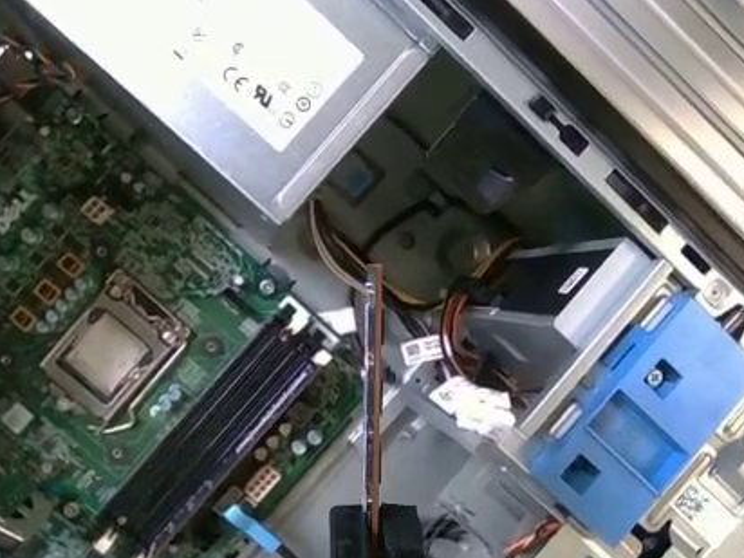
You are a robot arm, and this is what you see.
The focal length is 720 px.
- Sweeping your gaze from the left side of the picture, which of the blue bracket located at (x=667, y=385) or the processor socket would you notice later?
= the blue bracket
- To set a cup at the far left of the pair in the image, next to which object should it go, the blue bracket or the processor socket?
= the processor socket
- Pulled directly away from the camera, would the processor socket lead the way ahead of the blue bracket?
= yes
